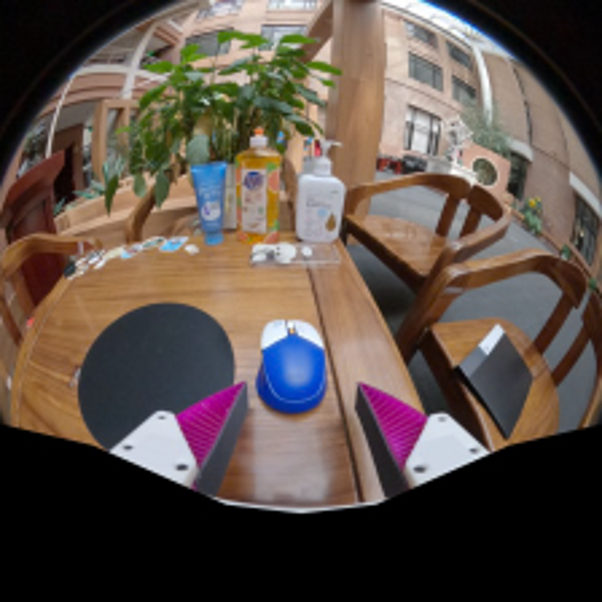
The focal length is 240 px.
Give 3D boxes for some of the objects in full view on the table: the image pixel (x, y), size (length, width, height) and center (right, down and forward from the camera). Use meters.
blue and white computer mouse: [291, 377], [0.088, 0.060, 0.039], [-0.008, 0.059, 0.212] m

